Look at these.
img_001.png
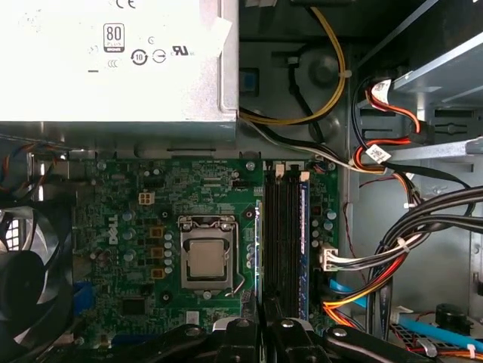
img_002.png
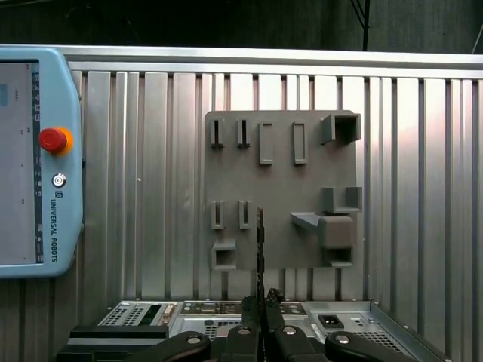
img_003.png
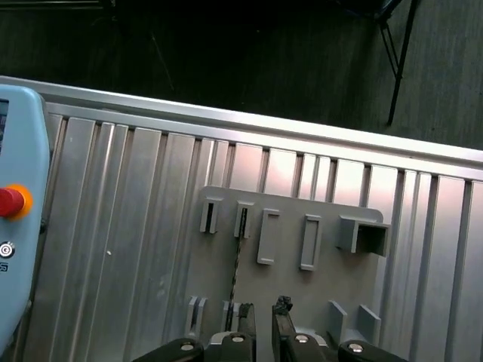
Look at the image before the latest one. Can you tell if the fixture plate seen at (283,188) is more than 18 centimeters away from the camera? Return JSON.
{"value": true}
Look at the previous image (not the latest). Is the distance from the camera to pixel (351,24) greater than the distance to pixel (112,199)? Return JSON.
{"value": true}
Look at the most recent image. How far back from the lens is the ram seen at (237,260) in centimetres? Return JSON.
{"value_cm": 32.9}
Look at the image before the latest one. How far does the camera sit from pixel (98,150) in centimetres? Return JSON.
{"value_cm": 40.8}
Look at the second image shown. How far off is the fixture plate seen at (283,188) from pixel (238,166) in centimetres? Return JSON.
{"value_cm": 6.7}
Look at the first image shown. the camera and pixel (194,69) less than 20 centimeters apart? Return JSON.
{"value": true}
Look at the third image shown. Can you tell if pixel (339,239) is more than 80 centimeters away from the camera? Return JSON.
{"value": false}
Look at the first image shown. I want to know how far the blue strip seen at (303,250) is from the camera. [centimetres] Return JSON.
{"value_cm": 24.9}
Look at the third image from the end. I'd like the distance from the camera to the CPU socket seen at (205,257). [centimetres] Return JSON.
{"value_cm": 26.2}
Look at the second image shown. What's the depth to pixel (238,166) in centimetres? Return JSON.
{"value_cm": 40.7}
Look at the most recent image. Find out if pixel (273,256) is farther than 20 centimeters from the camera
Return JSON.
{"value": true}
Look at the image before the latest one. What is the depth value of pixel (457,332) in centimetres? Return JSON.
{"value_cm": 41.6}
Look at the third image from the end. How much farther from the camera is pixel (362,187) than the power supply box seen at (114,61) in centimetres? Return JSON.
{"value_cm": 16.1}
